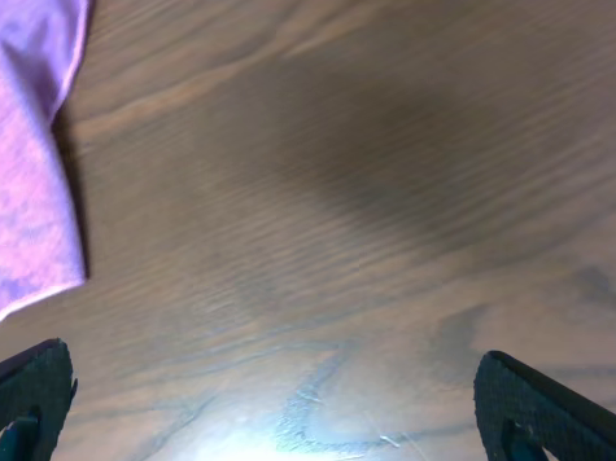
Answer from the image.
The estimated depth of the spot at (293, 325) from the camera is 23.9 centimeters.
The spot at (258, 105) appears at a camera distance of 26.5 centimeters.
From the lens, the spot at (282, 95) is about 26.4 centimeters away.
